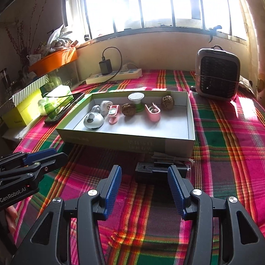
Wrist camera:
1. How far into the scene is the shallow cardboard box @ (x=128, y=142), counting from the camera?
About 17.2 cm
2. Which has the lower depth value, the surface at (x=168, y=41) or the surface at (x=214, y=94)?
The surface at (x=214, y=94)
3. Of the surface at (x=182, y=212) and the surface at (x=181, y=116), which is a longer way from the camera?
The surface at (x=181, y=116)
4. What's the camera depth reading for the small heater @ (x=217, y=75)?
About 22.1 cm
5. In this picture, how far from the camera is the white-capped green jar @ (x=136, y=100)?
About 24.6 cm
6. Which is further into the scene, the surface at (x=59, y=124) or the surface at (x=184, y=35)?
The surface at (x=184, y=35)
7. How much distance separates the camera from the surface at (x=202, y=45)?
About 39.1 cm
